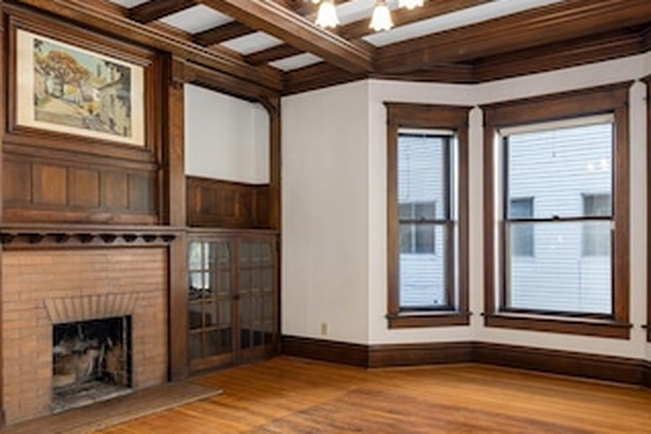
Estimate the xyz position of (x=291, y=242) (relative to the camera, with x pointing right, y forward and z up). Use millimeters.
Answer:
(-366, 6101, -303)

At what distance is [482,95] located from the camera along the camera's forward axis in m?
5.57

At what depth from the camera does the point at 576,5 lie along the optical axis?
168 inches

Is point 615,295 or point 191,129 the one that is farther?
point 191,129

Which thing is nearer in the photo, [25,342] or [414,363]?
[25,342]

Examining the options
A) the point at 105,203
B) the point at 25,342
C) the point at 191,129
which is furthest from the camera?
the point at 191,129

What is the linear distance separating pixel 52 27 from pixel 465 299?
14.2 ft

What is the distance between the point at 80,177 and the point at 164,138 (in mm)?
832

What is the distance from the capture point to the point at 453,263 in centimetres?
557

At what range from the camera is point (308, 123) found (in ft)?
19.8

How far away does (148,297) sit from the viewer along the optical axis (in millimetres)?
4745

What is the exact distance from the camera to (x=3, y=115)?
3.95m

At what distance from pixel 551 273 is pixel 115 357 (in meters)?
4.11

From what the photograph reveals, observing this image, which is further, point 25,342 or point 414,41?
point 414,41

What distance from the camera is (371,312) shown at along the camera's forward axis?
17.8 feet

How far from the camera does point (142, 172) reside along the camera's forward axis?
494cm

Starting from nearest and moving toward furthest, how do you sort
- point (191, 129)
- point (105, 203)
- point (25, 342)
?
point (25, 342), point (105, 203), point (191, 129)

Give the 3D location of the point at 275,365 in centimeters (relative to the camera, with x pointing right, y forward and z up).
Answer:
(-52, 566, -157)

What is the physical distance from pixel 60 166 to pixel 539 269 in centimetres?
437

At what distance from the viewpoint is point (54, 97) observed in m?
4.28

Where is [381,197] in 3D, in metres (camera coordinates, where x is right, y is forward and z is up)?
(0.58, 5.53, 0.18)

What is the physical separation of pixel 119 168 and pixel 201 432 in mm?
2353

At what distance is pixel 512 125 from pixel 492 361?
2.37m
